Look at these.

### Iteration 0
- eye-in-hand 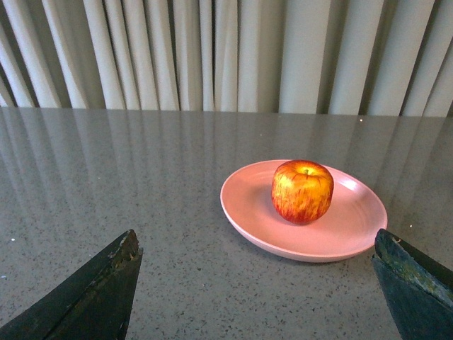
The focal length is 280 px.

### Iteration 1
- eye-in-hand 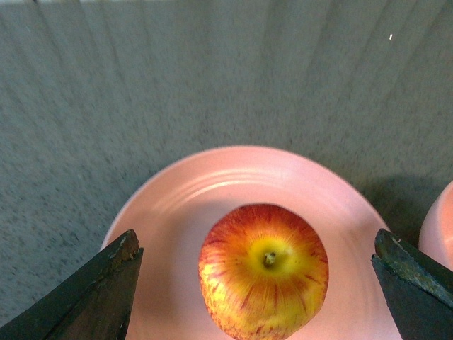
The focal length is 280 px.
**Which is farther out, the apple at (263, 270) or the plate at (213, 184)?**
I think the plate.

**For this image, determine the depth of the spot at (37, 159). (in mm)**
247 mm.

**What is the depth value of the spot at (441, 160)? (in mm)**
272 mm or so.

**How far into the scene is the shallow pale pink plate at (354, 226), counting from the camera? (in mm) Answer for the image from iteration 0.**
327 mm, roughly.

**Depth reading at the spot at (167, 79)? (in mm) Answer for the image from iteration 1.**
It's 324 mm away.

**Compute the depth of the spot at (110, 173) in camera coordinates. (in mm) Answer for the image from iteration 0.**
Estimated at 447 mm.

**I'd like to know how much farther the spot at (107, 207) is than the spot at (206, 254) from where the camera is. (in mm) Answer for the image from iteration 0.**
Looks like 71 mm.

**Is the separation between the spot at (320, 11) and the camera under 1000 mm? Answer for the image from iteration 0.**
yes

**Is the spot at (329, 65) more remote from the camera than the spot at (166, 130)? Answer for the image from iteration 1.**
yes

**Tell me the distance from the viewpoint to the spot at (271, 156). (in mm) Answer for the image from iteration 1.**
It's about 230 mm away.

